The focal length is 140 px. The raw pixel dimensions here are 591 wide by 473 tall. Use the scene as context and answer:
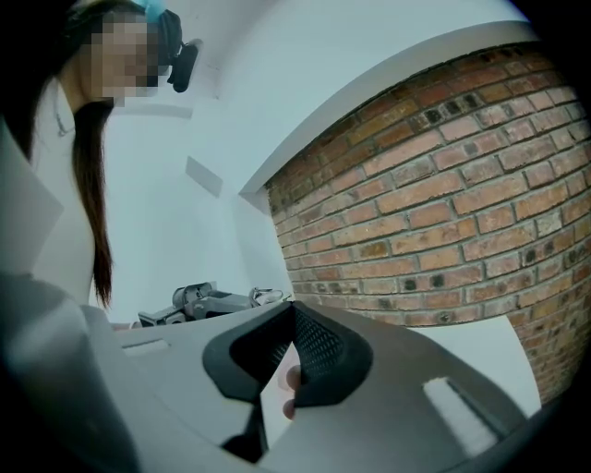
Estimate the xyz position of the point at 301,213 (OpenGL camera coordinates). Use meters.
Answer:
(0.023, 0.085, -0.583)

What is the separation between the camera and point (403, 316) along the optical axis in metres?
0.332

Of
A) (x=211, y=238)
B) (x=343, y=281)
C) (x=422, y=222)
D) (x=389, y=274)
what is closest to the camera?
(x=422, y=222)

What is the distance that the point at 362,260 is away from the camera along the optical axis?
0.421 meters

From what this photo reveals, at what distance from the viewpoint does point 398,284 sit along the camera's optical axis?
1.128 ft

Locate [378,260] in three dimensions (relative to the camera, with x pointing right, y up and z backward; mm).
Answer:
(250, -79, -385)

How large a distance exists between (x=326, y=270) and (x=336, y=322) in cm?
47.1

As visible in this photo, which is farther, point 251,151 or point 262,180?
point 262,180

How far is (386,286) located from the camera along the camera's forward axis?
1.213 ft

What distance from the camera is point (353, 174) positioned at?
0.408m

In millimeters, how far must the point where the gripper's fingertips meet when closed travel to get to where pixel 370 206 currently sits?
387

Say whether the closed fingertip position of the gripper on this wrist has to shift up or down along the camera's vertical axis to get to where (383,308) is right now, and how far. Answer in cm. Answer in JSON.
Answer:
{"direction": "down", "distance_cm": 18.7}

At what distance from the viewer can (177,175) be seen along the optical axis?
51.6cm

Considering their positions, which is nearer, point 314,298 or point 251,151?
point 251,151

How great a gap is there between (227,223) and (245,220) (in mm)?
86

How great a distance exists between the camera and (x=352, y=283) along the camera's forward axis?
45.1 centimetres

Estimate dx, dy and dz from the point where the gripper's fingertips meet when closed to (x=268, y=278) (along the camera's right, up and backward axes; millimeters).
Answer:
(-127, -162, -542)

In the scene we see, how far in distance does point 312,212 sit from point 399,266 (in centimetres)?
35.3

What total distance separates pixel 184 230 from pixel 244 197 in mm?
325

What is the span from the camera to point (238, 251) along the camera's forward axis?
606 millimetres

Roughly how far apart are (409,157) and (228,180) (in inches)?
28.96

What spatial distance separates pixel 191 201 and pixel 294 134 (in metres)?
0.519

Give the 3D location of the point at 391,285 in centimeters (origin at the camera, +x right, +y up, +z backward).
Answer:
(28.7, -15.4, -36.0)

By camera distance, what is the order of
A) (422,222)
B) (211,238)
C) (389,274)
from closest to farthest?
1. (422,222)
2. (389,274)
3. (211,238)

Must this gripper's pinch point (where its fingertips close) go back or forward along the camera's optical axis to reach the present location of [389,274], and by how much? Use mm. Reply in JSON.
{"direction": "forward", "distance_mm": 256}

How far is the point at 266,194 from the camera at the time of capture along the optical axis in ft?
2.449

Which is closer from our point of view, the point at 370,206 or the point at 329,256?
the point at 370,206
